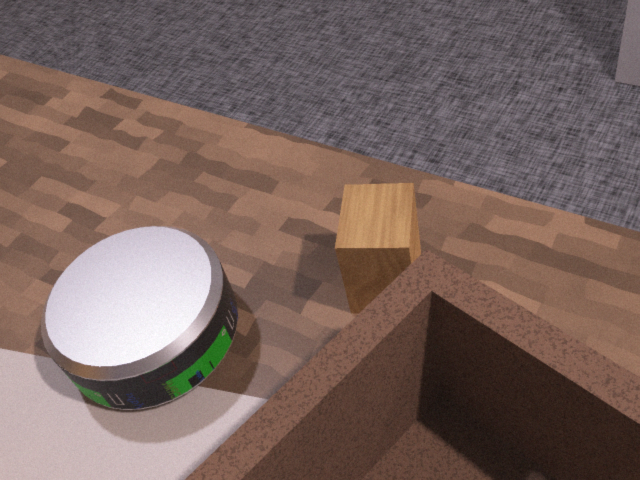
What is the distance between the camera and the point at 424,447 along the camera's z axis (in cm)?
27.9

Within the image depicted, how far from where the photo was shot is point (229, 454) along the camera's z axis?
21.3cm

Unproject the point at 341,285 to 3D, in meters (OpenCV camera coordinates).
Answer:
(0.010, 0.022, 0.342)

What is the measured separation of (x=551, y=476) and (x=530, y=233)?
0.122m

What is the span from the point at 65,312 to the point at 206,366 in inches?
2.66

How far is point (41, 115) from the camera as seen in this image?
482 millimetres

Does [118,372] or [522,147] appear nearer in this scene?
[118,372]

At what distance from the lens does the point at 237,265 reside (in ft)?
1.188

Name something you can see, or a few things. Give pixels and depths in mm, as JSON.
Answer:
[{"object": "block", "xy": [375, 238], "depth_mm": 294}]

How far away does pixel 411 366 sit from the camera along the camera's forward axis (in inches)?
10.12

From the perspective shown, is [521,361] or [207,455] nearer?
[521,361]

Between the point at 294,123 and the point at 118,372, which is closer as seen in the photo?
the point at 118,372

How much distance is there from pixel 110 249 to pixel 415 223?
0.473ft

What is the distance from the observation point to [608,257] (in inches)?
12.82

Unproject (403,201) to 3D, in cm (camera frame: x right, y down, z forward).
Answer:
(3.6, -1.7, 30.5)

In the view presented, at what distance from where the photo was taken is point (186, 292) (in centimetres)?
31.0

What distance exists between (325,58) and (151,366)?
1.492 m

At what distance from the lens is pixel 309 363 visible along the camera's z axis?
9.00 inches
